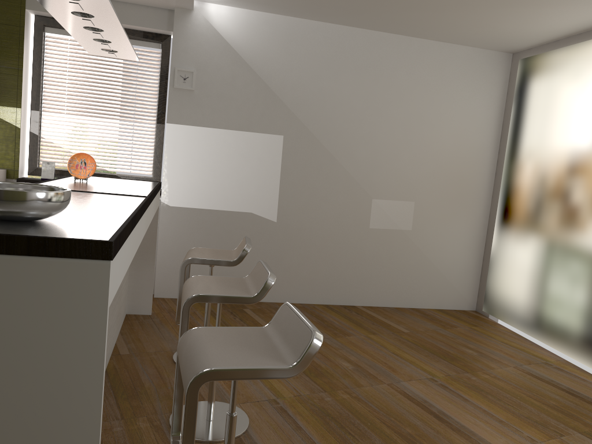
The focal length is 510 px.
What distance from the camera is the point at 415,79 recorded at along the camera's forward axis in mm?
5138

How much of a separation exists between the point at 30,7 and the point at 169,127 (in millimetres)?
1532

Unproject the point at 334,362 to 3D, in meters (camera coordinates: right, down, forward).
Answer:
(0.28, 1.02, 3.72)

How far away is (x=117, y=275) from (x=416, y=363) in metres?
2.83

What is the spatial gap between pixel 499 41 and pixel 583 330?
2.75 m

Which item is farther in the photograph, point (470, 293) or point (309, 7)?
point (470, 293)

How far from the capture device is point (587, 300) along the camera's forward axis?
409 cm

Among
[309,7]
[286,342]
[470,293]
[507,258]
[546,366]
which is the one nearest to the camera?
[286,342]

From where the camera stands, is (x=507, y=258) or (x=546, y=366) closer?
(x=546, y=366)

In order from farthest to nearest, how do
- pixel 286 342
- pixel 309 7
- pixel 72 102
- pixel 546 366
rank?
pixel 72 102
pixel 309 7
pixel 546 366
pixel 286 342

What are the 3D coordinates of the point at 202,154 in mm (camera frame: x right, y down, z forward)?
(-879, -636, 4797)

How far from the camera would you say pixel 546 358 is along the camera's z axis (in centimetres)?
429

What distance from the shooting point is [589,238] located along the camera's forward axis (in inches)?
162

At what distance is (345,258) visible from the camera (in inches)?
206

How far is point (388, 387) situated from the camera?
3.38 m

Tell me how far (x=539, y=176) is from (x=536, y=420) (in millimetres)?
2436

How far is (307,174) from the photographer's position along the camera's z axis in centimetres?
503

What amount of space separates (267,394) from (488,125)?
3769 millimetres

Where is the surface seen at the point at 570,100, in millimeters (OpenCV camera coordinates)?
(2376, -1049, 4441)

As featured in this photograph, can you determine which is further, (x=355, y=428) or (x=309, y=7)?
(x=309, y=7)

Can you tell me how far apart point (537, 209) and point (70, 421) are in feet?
14.5

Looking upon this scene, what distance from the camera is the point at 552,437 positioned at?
9.60 feet

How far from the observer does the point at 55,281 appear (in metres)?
1.39
